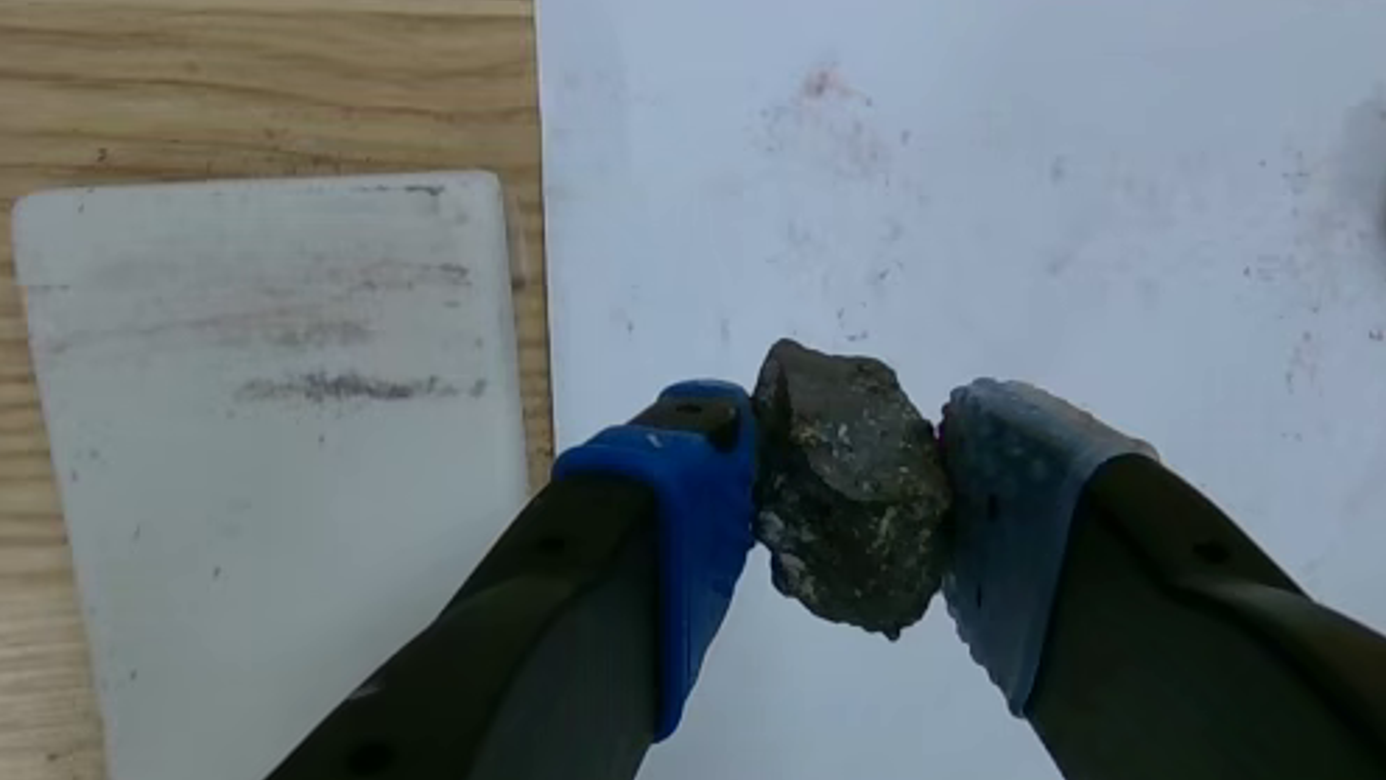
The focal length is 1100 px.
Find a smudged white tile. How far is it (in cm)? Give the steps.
Pixel: (272, 476)
Edges: (69, 533), (524, 455)
Span in the image = sqrt((524 - 69)**2 + (533 - 455)**2) = 462 px
Physical span ~ 6.5 cm
Depth = focal length * physical span / span in the image = 1100 * 6.5 / 462 = 15.5 cm
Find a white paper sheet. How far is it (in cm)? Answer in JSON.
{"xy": [1191, 169], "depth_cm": 18.1}
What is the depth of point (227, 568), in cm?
16.0
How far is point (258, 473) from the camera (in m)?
0.156
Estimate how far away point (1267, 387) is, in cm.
19.1
